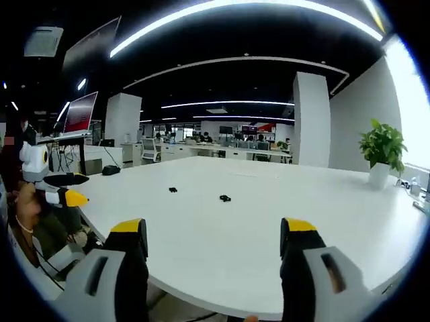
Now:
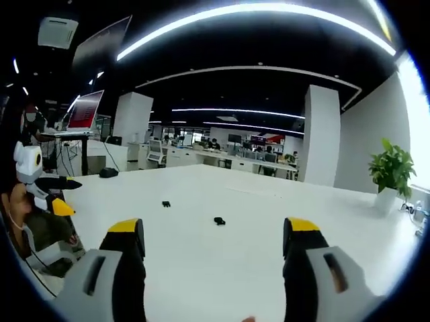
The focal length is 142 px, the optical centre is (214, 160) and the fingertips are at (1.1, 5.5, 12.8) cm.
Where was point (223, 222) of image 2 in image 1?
[228, 199]
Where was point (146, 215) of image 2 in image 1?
[152, 204]
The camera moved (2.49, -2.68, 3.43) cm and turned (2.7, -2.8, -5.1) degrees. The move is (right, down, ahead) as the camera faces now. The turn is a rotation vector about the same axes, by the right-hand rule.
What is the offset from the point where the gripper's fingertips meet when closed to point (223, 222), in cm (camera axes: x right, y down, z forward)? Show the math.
Same point in image 1: (228, 199)
Lens distortion: too large to triangulate
Depth ≈ 31.5 cm
Right of the camera ≈ 2.0 cm
Down from the camera ≈ 14.9 cm
Offset = (right, down, depth) − fingertips = (2.0, 14.9, 31.5) − (1.1, 5.5, 12.8) = (0.9, 9.4, 18.7) cm
Would the fingertips close on that exact spot? no
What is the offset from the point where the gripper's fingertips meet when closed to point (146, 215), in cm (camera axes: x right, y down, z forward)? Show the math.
Same point in image 1: (152, 204)
Lens distortion: too large to triangulate
Depth ≈ 29.7 cm
Right of the camera ≈ -16.6 cm
Down from the camera ≈ 13.3 cm
Offset = (right, down, depth) − fingertips = (-16.6, 13.3, 29.7) − (1.1, 5.5, 12.8) = (-17.7, 7.8, 16.9) cm
Would the fingertips close on that exact spot? no
